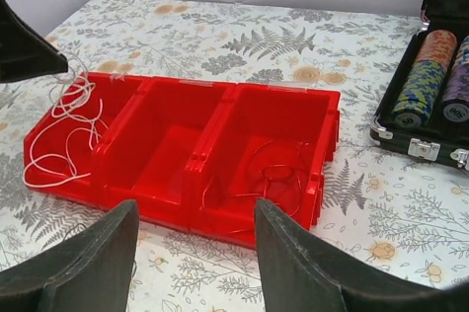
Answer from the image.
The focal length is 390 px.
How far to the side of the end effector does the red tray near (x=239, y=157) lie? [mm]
right by 50 millimeters
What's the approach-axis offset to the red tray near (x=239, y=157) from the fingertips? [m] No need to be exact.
roughly 0.23 meters
